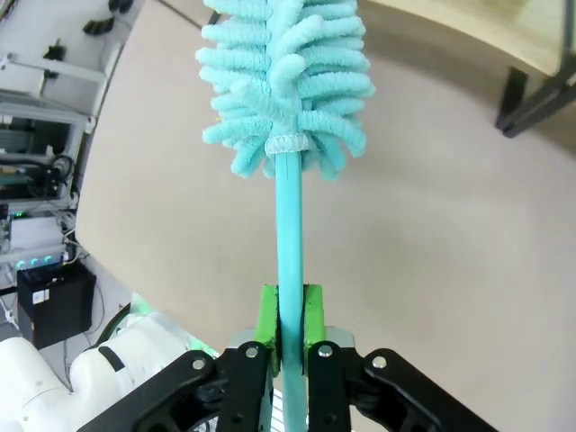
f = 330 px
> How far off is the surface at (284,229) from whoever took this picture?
0.120 metres.
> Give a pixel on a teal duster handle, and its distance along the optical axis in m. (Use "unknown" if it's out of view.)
(289,226), 0.120 metres
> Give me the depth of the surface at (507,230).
0.301 metres.
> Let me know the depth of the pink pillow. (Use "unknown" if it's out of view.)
unknown
